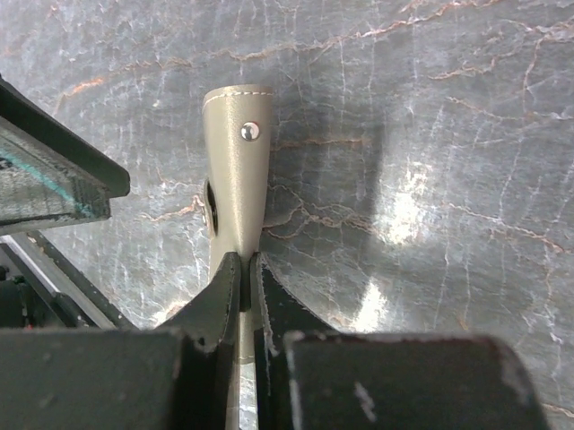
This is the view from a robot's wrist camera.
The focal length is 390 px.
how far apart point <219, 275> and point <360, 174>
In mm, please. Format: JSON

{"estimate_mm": 92}

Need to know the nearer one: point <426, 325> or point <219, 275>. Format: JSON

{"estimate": "point <219, 275>"}

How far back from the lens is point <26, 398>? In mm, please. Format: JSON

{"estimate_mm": 29}

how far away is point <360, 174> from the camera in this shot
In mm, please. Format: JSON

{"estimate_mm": 180}

